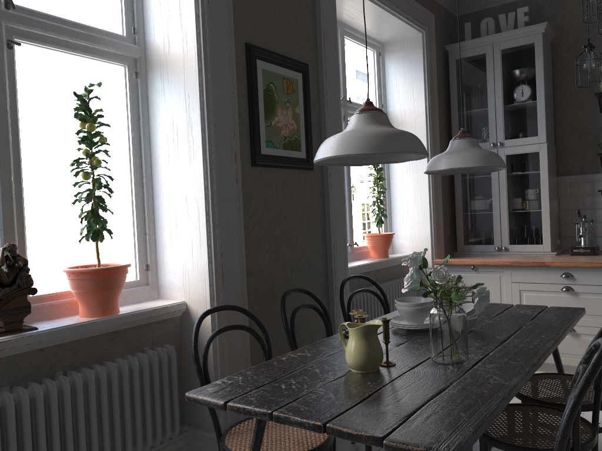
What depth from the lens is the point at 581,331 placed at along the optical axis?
12.4 ft

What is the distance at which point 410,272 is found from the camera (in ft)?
6.12

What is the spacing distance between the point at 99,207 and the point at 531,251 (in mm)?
3469

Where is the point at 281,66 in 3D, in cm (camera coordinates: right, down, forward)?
(-22, -86, 282)

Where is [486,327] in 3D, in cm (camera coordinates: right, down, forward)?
(75, 47, 239)

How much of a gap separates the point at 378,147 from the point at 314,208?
5.02 ft

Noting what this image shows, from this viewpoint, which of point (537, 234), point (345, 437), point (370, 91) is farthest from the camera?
point (370, 91)

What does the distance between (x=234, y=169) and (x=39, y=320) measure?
41.1 inches

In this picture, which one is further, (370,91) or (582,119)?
(370,91)

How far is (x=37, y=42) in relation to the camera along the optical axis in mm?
2152

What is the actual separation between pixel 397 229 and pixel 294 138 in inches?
76.9

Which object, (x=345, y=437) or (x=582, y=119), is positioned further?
(x=582, y=119)

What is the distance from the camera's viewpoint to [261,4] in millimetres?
2706

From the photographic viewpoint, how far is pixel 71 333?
1.99 meters

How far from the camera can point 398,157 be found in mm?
1856

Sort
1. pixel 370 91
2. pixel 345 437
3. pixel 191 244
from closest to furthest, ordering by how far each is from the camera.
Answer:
pixel 345 437
pixel 191 244
pixel 370 91

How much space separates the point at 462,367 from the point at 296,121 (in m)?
1.67

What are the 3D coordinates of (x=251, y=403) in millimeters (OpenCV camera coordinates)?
(-216, 533, 1556)

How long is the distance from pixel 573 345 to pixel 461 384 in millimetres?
2616

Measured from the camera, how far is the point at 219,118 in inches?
94.5

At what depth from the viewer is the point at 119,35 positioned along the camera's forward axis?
8.08 ft

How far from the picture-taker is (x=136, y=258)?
254 cm

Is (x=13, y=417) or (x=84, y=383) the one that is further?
(x=84, y=383)
